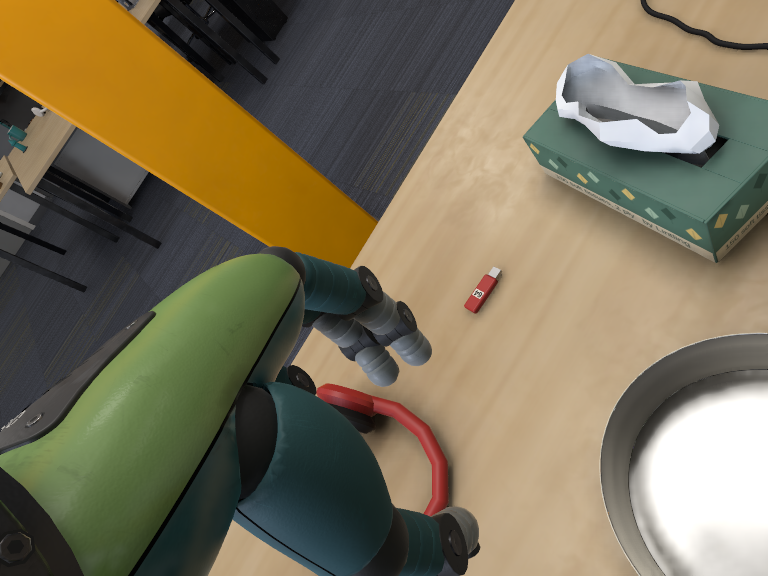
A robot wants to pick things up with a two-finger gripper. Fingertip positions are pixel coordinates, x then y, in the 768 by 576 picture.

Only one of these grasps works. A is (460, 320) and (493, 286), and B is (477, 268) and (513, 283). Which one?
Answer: B

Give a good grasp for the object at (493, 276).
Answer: [[473, 284], [497, 297]]

